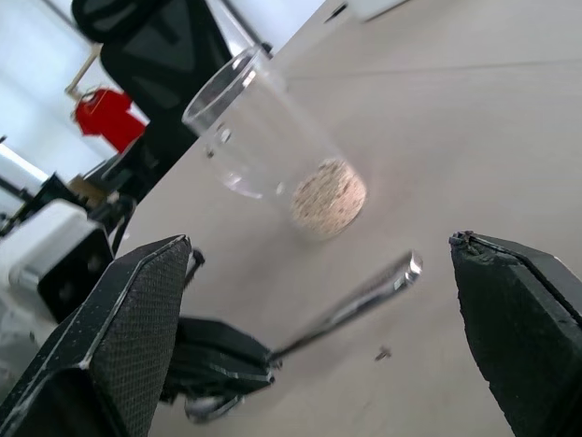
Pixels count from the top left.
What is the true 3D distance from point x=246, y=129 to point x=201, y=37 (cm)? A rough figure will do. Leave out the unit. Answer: 89
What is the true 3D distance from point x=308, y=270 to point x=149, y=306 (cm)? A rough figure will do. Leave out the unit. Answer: 18
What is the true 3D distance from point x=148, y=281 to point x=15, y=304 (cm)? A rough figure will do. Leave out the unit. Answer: 12
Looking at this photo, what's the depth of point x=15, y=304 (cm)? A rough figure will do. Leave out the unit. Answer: 15
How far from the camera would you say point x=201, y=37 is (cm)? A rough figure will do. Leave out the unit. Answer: 97
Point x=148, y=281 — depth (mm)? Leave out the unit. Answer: 72
